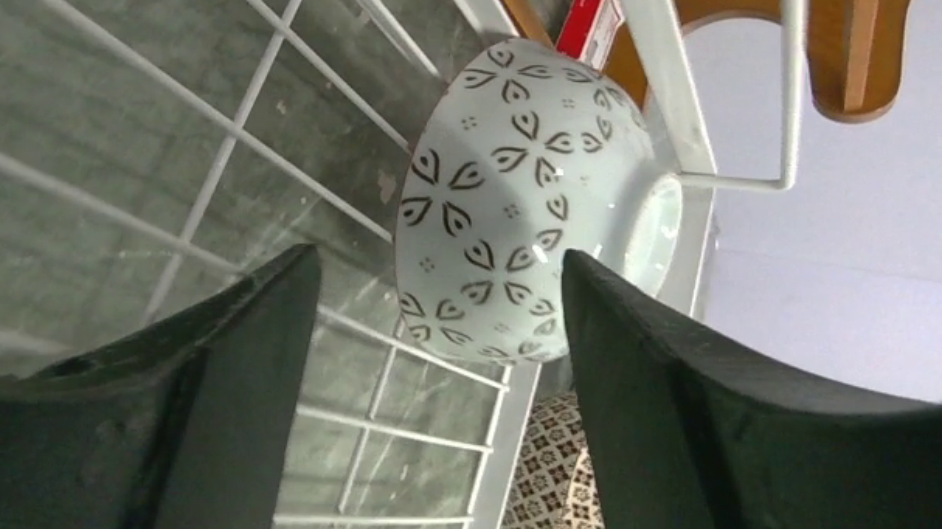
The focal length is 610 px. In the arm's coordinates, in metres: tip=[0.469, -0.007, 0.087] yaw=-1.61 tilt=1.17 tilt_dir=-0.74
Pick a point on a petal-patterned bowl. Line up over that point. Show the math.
Petal-patterned bowl: at (533, 166)
Going straight down, the gripper lands at: (251, 233)
Gap right in the picture: about 0.021 m
Gap up in the picture: about 0.023 m
Picture right, in the arm's axes = (cos(yaw), sin(yaw)) = (cos(-1.61), sin(-1.61)) = (-0.039, -0.999)
Picture up, in the arm's axes = (-sin(yaw), cos(yaw)) = (0.999, -0.039)
Move = gap right * picture right + gap up * picture up = 0.021 * (-0.039, -0.999) + 0.023 * (0.999, -0.039) = (0.022, -0.022) m
Target = tip + move = (0.469, -0.007) + (0.022, -0.022) = (0.491, -0.029) m
Length of the move = sqrt(0.022^2 + (-0.022)^2) = 0.031 m
Lined up before the move (within 0.02 m)? 0.031 >= 0.02, so no
